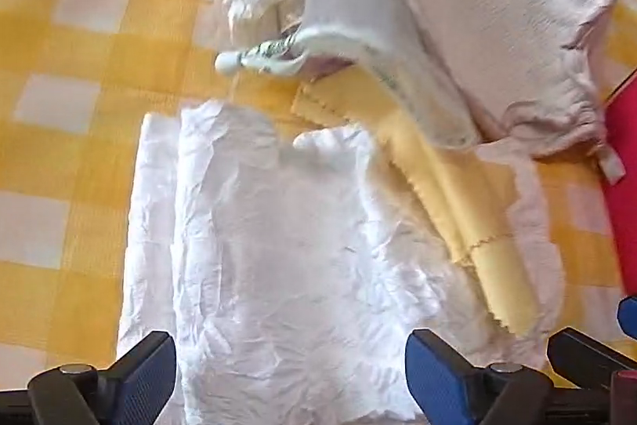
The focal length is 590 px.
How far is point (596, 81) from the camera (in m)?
0.268
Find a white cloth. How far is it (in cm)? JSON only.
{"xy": [289, 269], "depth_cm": 18.7}
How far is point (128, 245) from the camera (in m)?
0.185
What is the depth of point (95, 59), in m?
0.225
